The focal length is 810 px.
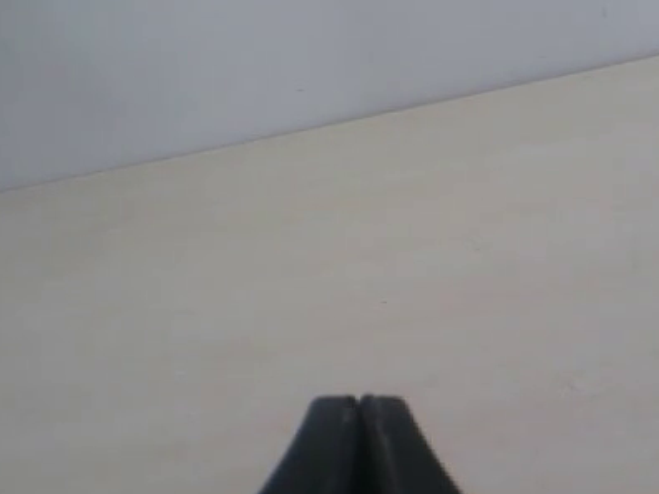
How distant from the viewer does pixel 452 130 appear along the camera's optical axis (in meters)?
0.626

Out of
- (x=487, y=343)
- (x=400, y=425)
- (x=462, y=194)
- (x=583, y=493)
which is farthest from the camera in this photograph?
(x=462, y=194)

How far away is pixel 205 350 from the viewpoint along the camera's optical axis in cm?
46.1

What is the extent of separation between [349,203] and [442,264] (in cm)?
11.0

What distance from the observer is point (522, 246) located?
1.554 ft

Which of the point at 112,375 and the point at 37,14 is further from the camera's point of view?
the point at 37,14

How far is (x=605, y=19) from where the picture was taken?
645 millimetres

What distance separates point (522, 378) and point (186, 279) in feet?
0.779

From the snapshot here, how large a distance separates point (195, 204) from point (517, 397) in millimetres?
321

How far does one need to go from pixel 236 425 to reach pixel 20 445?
117 mm

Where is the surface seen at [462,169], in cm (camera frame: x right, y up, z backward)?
(9.3, 5.4, -56.9)

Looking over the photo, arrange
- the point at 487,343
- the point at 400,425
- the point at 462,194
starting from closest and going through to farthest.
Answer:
the point at 400,425
the point at 487,343
the point at 462,194

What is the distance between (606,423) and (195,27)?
0.430 m

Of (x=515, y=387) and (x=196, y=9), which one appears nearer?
(x=515, y=387)

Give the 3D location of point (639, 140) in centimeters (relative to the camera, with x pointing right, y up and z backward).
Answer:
(20.9, 7.2, -54.4)

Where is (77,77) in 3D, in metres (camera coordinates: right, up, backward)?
(-0.196, 0.132, -0.645)

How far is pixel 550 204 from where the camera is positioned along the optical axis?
50.4 cm

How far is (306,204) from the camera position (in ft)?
1.892

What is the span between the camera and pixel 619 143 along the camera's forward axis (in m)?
0.549

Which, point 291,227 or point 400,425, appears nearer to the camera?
point 400,425

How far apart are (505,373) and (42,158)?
1.506 feet

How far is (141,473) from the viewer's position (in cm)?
39.1

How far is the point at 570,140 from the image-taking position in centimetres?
56.9
